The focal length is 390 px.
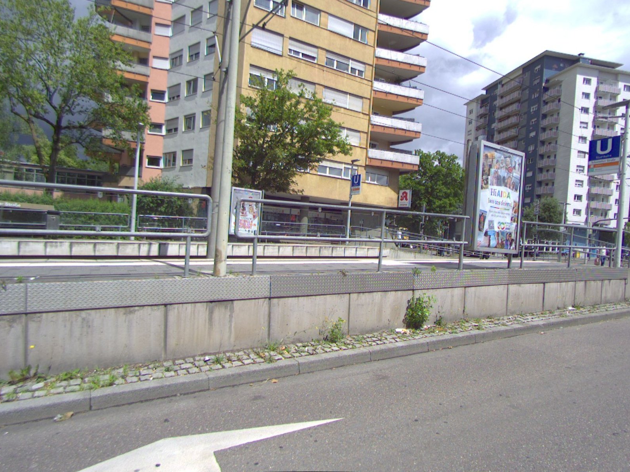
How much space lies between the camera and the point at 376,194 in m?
33.7

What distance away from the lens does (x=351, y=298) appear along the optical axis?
5.38 m

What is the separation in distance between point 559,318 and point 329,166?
1019 inches

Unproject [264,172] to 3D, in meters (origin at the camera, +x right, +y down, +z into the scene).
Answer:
(-3.18, -3.83, 24.27)

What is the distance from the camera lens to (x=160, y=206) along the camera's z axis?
22970 millimetres

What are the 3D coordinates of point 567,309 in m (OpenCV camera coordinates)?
(5.06, 1.42, 7.76)

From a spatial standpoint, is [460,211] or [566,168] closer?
[460,211]

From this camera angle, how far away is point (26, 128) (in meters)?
29.8

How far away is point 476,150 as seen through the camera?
6827 millimetres

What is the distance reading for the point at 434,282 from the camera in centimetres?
622

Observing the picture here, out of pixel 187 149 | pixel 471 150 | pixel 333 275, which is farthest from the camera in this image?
pixel 187 149

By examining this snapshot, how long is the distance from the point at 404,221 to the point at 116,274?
43.5 meters

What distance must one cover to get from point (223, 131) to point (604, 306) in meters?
8.71

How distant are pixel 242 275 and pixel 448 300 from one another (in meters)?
3.66

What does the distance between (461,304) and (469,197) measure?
1.79 m

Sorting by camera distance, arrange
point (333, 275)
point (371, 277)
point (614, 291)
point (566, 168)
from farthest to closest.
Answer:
1. point (566, 168)
2. point (614, 291)
3. point (371, 277)
4. point (333, 275)

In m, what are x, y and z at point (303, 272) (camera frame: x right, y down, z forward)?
(-0.15, 0.45, 5.03)

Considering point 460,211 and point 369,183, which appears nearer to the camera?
point 460,211

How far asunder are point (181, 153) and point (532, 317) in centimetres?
3020

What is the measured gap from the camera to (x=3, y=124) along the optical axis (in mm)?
28012

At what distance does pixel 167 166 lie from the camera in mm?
32819

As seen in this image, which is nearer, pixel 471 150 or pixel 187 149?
pixel 471 150

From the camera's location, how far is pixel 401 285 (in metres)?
5.89
